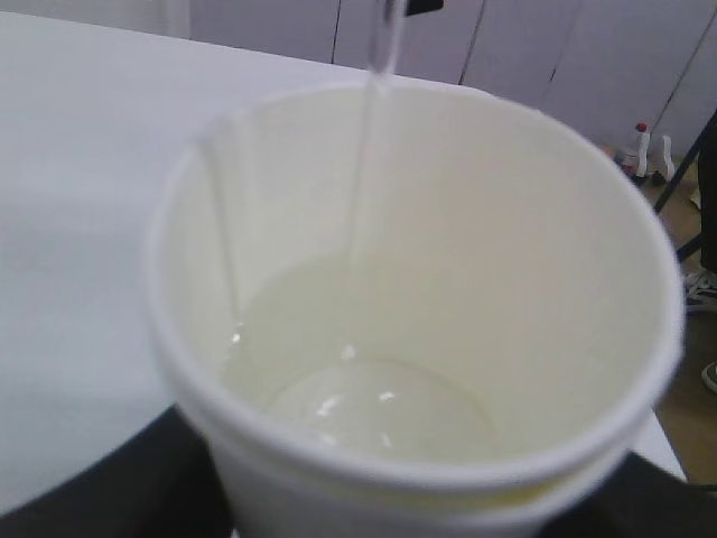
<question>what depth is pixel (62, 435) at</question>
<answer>6.9 in</answer>
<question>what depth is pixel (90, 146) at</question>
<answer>11.6 in</answer>
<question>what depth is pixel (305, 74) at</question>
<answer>16.4 in</answer>
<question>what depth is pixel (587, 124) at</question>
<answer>61.7 in</answer>
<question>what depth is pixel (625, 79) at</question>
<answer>58.1 in</answer>
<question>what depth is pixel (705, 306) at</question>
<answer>49.2 in</answer>
